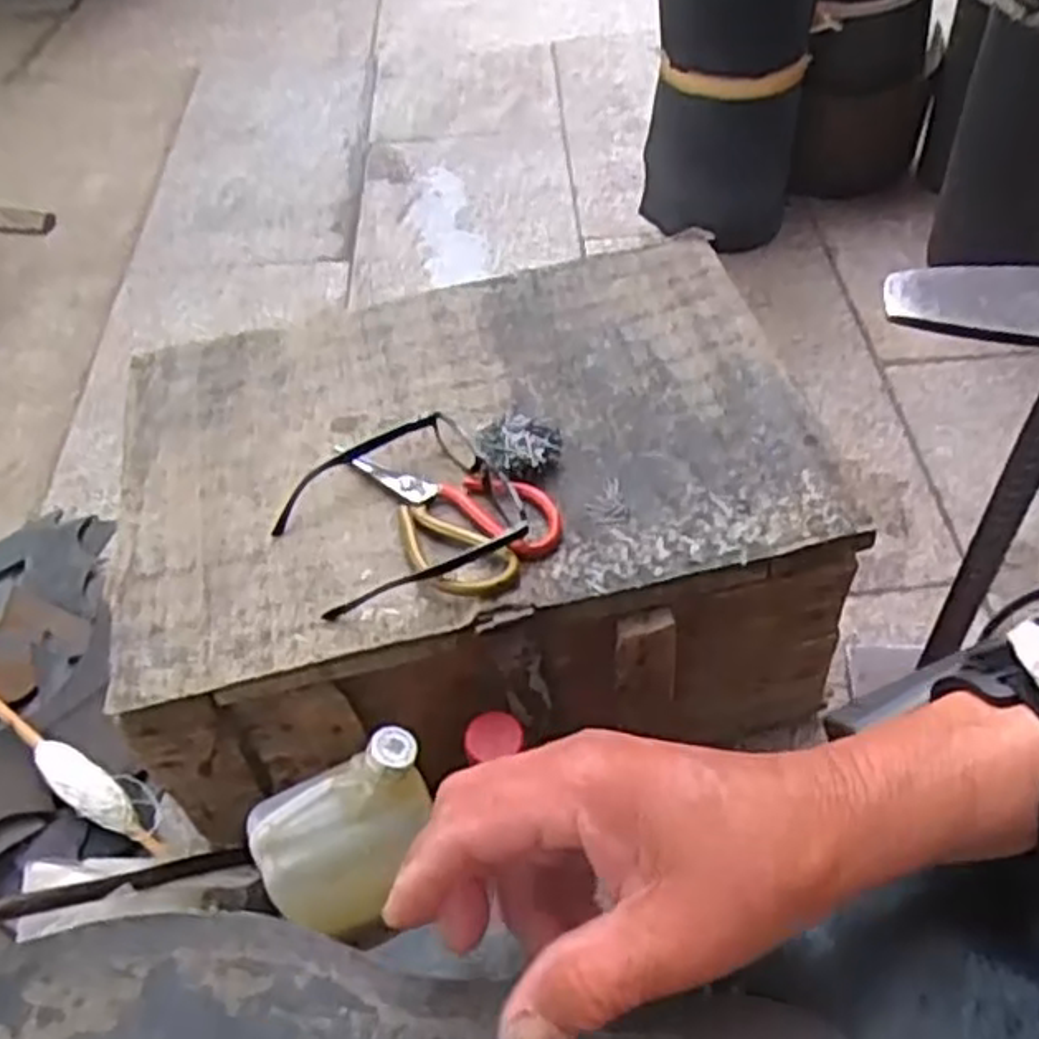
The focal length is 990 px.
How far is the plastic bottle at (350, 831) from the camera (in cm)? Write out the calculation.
Opposite edges: (265, 893), (429, 792)
Physical size ≈ 12.4 cm
Apparent size = sqrt((429 - 265)^2 + (893 - 792)^2) = 193 px
Depth = focal length * physical size / apparent size = 990 * 12.4 / 193 = 63.6 cm
